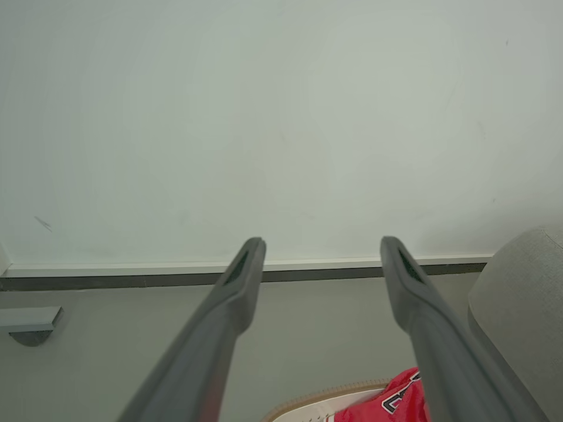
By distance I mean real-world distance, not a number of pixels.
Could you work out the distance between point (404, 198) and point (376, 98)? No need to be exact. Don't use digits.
ten inches

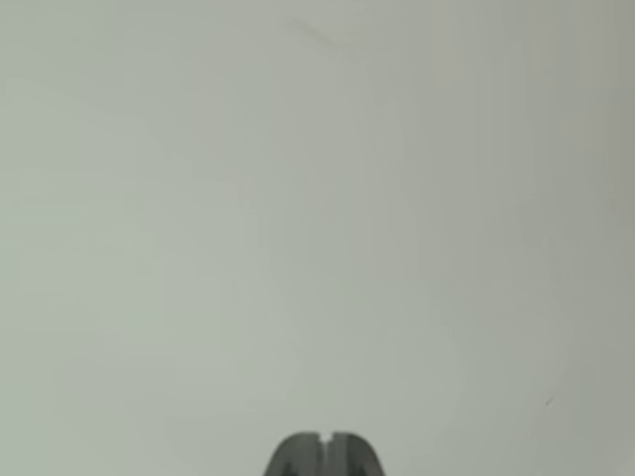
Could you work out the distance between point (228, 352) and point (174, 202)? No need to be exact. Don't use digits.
five inches

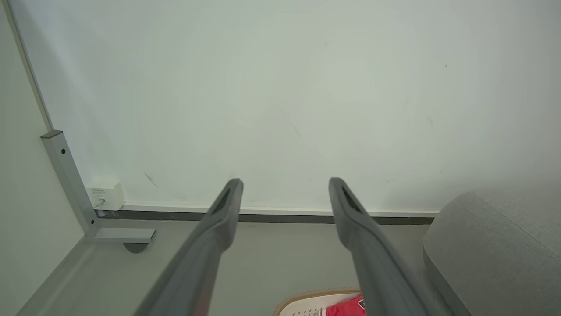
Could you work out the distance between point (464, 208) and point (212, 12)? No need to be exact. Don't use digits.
thirty-one inches

